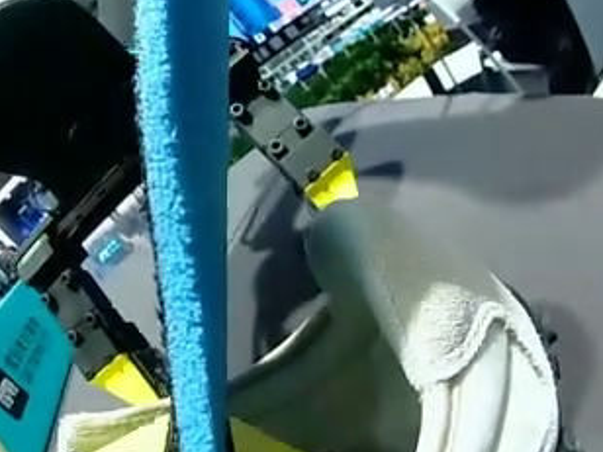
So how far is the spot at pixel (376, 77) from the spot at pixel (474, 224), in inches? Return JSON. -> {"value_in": 89.1}
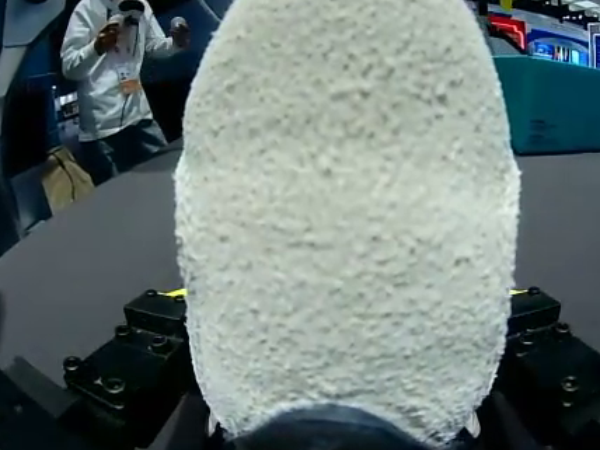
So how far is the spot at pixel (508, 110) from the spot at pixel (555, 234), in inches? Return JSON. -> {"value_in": 10.5}
